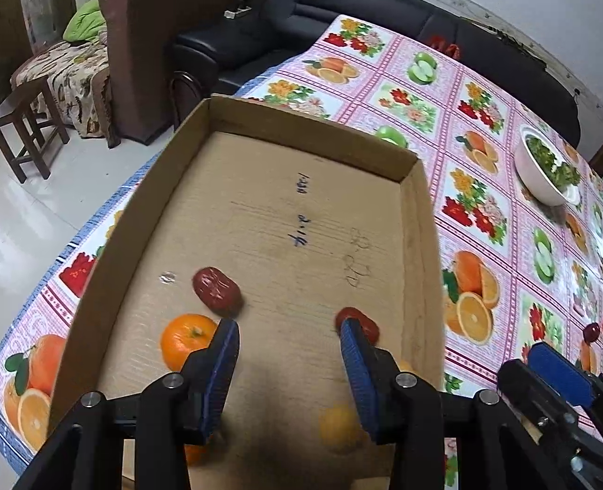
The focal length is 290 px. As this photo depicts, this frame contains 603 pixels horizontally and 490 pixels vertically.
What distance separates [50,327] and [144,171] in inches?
6.10

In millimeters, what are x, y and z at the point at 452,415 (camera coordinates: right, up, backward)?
(45, -50, -65)

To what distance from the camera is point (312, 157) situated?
25.9 cm

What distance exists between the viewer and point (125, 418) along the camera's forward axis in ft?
0.200

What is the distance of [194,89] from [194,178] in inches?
44.69

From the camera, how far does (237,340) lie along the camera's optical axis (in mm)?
112

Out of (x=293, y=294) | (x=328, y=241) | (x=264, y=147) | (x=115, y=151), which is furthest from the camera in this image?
(x=115, y=151)

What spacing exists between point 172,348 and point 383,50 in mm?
504

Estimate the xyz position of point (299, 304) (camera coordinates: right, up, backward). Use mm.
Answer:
(-1, -39, -185)

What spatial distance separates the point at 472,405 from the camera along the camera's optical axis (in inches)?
2.62

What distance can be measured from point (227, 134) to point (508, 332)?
32.7 centimetres

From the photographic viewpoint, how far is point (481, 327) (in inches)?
8.23

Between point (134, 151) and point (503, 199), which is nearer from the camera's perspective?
point (503, 199)

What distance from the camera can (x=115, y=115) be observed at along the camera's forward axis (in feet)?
3.689

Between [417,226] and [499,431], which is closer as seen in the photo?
[499,431]

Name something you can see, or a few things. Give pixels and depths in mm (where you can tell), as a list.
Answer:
- black sofa [374,4]
- shallow cardboard tray [422,244]: 210 mm
- brown armchair [153,27]: 808 mm
- wooden stool [22,127]
- yellow fruit [337,426]: 131 mm

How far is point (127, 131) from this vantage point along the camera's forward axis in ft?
3.928

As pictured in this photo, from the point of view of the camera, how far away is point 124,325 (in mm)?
153
